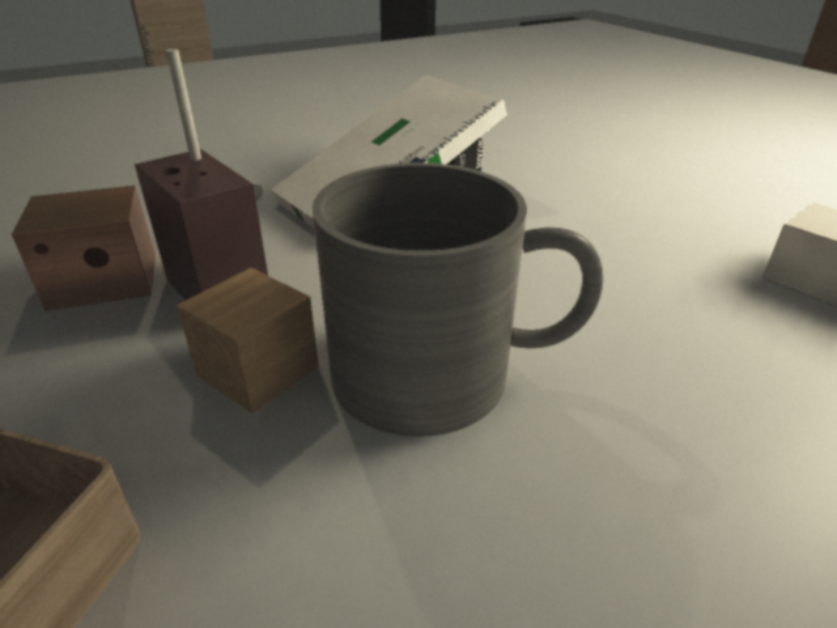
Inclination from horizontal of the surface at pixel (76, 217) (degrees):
0
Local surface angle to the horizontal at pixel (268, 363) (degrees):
90
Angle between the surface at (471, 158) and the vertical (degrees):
0
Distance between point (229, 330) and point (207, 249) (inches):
3
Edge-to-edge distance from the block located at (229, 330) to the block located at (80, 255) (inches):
3
